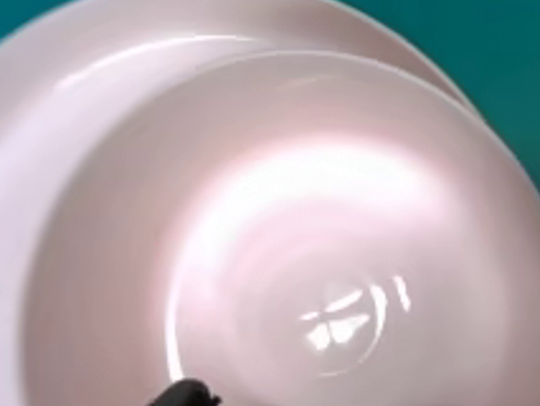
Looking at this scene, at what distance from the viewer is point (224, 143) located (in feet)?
0.754

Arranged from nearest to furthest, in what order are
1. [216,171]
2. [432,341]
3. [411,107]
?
[411,107] < [432,341] < [216,171]

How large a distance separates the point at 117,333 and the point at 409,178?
9.1cm

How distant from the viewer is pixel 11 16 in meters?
0.260

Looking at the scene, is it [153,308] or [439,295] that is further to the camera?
[153,308]

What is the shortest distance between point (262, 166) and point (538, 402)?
0.307 feet

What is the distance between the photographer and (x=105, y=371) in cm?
23.7

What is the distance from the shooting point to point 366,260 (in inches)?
8.50

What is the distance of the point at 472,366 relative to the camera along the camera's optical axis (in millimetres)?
203

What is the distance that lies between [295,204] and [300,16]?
50 millimetres

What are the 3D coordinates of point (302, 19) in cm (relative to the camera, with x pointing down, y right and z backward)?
(-4.8, 0.9, -21.5)

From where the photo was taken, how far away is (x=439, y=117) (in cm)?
18.1

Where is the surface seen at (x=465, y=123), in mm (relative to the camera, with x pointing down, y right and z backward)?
(-17, 42, -173)

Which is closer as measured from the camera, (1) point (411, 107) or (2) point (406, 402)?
(1) point (411, 107)

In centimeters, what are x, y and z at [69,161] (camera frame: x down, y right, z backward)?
(-1.2, -5.5, -24.2)

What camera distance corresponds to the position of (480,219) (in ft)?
0.639

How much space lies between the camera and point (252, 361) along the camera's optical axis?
0.225m

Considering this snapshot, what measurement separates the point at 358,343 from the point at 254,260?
0.117ft

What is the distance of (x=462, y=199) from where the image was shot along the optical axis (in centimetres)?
19.7

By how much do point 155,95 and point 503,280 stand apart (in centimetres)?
10.7

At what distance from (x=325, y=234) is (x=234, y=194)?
0.028 metres

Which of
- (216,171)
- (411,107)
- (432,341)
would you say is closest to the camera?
(411,107)

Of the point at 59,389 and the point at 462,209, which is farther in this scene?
the point at 59,389
